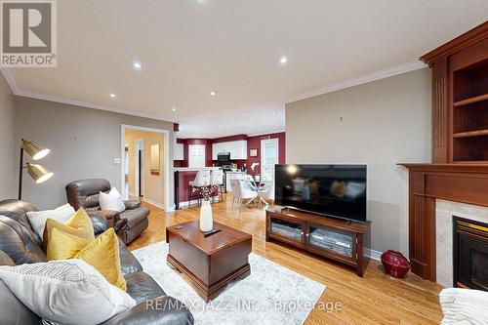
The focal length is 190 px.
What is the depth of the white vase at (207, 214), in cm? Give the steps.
Edges: (206, 200), (206, 232)
Actual size ≈ 37.3 cm
Size in pixels = 232 - 200 = 32 px
Depth = focal length · actual size / size in pixels = 190 · 37.3 / 32 = 221.5 cm
